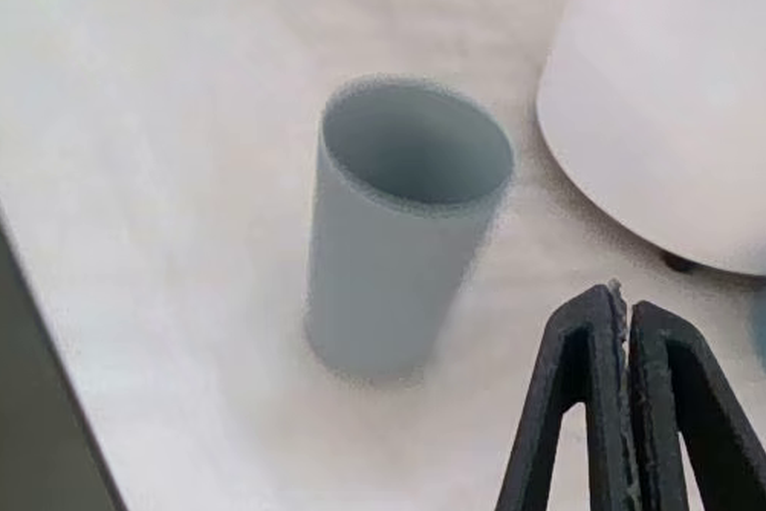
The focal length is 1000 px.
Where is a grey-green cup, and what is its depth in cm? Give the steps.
Position in the image: (416, 152)
Endpoints: (395, 378), (422, 79)
Span in pixels = √((422 − 395)² + (378 − 79)²) = 300 px
Actual span ≈ 12.9 cm
Depth = focal length × actual span / span in pixels = 1000 × 12.9 / 300 = 43.0 cm
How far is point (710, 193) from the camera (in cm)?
51.2
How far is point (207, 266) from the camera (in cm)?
47.2
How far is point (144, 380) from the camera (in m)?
0.422
